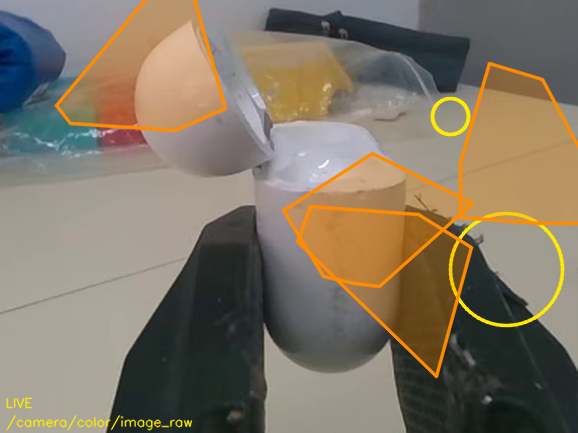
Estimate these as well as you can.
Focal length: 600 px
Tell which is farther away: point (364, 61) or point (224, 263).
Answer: Point (364, 61).
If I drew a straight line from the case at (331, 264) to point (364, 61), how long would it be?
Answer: About 20.2 inches.
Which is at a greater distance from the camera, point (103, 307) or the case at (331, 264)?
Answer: Point (103, 307).
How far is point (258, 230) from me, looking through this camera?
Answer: About 3.2 inches.
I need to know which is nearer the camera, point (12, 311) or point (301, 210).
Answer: Point (301, 210).
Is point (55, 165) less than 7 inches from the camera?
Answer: Nope.
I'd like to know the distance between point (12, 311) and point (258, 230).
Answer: About 7.6 inches.
